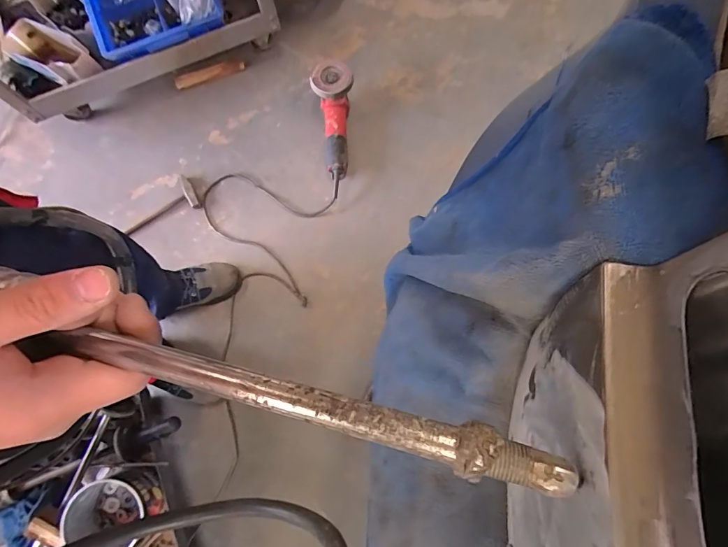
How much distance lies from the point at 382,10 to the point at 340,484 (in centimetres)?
130.3

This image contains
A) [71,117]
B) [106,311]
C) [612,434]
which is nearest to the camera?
[612,434]

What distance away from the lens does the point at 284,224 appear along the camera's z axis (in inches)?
40.49

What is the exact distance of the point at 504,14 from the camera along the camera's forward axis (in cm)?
111.5

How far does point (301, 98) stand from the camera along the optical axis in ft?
3.686

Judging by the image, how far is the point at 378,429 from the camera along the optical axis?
0.155 m

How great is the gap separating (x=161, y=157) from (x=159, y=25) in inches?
13.03

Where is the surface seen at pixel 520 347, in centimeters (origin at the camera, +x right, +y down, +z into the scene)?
(8.8, 4.2, 22.1)

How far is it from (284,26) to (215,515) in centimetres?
120.0

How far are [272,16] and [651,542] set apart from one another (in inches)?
47.53

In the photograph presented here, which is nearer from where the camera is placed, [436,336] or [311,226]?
[436,336]

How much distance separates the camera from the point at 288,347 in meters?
0.963

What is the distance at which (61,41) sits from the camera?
3.381 feet

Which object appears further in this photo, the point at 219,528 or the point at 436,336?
the point at 219,528

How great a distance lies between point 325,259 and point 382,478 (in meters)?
0.764

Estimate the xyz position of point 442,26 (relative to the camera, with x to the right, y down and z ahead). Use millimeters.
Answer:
(229, -717, 1143)

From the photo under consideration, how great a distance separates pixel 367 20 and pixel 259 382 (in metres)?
1.297

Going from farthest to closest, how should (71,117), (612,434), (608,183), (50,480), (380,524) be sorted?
(71,117) > (50,480) > (380,524) > (608,183) > (612,434)

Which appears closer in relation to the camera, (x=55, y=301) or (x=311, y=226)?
(x=55, y=301)

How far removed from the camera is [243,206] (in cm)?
103.5

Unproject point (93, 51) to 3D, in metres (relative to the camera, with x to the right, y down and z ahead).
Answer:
(-0.698, -0.572, 1.011)

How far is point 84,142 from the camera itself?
45.09 inches

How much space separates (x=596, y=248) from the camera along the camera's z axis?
0.149 m
